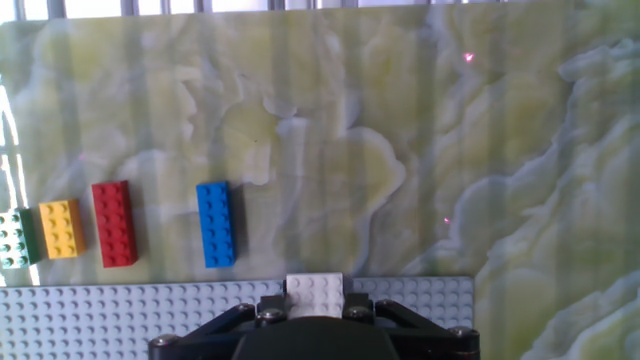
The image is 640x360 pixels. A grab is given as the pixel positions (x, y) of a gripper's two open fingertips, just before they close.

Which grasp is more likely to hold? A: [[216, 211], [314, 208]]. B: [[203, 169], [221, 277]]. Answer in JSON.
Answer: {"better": "B", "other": "finger_hits_object"}

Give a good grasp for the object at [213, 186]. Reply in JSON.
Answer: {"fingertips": [[183, 226], [252, 221]]}

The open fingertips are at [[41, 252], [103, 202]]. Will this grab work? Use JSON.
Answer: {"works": false, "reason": "blocked"}

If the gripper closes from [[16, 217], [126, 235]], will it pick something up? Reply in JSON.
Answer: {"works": false, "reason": "blocked"}

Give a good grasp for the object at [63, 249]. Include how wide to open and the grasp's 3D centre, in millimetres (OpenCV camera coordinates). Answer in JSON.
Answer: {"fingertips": [[57, 167], [74, 285]], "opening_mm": 69, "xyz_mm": [-147, 30, 260]}

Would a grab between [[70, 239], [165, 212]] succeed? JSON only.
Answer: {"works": false, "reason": "blocked"}

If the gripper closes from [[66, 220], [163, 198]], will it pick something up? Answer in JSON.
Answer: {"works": false, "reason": "blocked"}

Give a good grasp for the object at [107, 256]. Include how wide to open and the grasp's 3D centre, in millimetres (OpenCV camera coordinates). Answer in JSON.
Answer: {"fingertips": [[103, 163], [132, 279]], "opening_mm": 69, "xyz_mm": [-117, 27, 260]}

